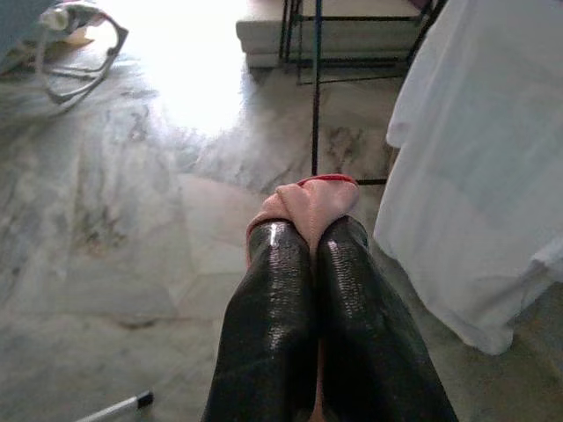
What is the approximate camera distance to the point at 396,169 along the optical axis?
28.63 inches

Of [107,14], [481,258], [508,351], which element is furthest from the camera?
[107,14]

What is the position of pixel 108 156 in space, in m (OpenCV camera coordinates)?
(-0.532, -0.165, 1.070)

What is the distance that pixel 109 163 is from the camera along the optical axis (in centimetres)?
105.0

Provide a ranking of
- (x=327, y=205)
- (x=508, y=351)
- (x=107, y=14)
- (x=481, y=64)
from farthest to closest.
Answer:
(x=107, y=14)
(x=508, y=351)
(x=481, y=64)
(x=327, y=205)

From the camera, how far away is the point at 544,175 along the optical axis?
19.27 inches

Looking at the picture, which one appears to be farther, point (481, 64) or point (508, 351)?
point (508, 351)

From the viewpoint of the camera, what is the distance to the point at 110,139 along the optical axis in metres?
1.12

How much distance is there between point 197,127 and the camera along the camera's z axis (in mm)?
1189

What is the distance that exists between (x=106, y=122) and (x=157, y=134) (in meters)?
0.19

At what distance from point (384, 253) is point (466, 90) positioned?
426mm

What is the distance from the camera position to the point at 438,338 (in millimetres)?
728

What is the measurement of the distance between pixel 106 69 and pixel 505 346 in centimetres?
157.4

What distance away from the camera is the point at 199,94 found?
4.342 feet

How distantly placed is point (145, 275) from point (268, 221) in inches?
32.24

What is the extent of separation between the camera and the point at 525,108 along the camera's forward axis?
48.6cm

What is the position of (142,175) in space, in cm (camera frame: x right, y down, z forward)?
(-40.9, -10.4, 102.2)

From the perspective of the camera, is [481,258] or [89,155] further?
[89,155]

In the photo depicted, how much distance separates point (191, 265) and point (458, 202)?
58.7cm

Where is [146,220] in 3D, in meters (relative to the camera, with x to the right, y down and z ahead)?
(-0.358, 0.022, 0.919)

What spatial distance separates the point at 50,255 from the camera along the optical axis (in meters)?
0.85

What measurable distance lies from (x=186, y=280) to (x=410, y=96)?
0.61 m

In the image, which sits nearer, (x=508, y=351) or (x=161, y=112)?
(x=508, y=351)
